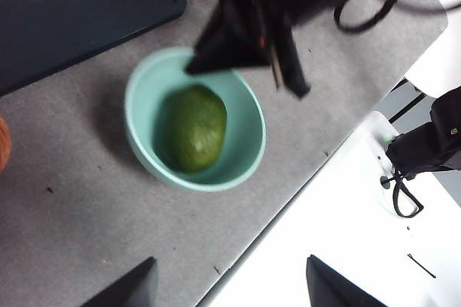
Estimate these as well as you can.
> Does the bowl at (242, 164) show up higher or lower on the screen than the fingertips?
The bowl at (242, 164) is higher in the photo.
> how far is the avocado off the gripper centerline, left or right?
34 millimetres to the left or so.
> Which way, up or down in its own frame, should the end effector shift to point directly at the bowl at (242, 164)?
The gripper should go down.
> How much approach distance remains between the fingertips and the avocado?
188 millimetres more.
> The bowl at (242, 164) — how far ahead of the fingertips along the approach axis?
Around 199 millimetres forward.
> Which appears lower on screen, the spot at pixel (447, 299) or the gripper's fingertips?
The spot at pixel (447, 299) is lower in the image.
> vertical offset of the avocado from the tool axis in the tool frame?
Just 12 millimetres up.
